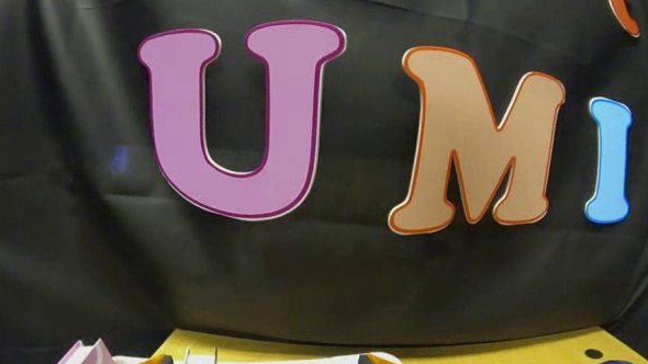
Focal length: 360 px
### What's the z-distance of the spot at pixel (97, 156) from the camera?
19.3 inches

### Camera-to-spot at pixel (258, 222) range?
20.5 inches

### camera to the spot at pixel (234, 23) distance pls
17.9 inches

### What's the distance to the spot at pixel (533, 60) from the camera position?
18.7 inches

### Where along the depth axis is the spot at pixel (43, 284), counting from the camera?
18.5 inches

